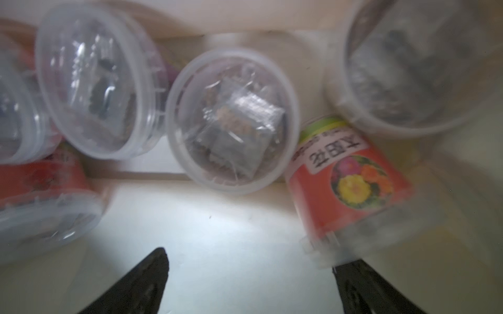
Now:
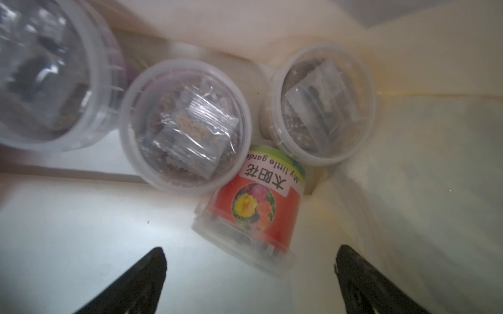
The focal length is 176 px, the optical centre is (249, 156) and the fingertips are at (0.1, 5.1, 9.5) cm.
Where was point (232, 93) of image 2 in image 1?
[275, 77]
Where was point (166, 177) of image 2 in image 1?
[210, 174]
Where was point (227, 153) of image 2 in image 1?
[270, 150]
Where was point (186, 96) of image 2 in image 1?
[226, 89]
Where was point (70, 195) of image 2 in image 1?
[150, 194]
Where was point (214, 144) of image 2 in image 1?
[256, 139]
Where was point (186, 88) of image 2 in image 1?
[226, 80]
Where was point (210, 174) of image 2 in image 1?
[253, 172]
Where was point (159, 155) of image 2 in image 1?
[203, 152]
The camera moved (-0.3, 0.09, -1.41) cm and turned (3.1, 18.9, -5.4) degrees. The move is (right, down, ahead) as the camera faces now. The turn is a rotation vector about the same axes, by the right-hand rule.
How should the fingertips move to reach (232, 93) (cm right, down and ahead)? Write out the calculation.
In image 1: (275, 77)
Lens distortion: small
With the camera's turn undone = (275, 77) rotated by (-3.1, -18.9, 5.4) degrees = (223, 88)
Parallax in x = 223 - 232 = -9 px, too small to triangulate
Estimated depth: about 9.6 cm
Right of the camera: about -1.0 cm
Down from the camera: about -3.2 cm
From the fingertips = (right, down, depth) - fingertips = (-1.0, -3.2, 9.6) - (0.1, 5.1, 9.5) = (-1.1, -8.3, 0.1) cm
Between the fingers? no
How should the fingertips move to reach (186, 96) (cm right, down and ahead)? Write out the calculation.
In image 1: (226, 89)
Lens distortion: small
With the camera's turn undone = (226, 89) rotated by (-3.1, -18.9, 5.4) degrees = (170, 89)
Parallax in x = 170 - 186 = -16 px
Pixels from centre = 170 - 249 = -79 px
Depth = (focal length * move right - pixels from centre * move ahead) / parallax = (176 * (-0.3) - (-79) * (-1.41)) / (-16) = (-52.8 - 111.39) / (-16) = -164.19 / (-16) = 10.3 cm
Right of the camera: about -3.7 cm
Down from the camera: about -3.2 cm
From the fingertips = (right, down, depth) - fingertips = (-3.7, -3.2, 10.3) - (0.1, 5.1, 9.5) = (-3.8, -8.3, 0.8) cm
Between the fingers? no
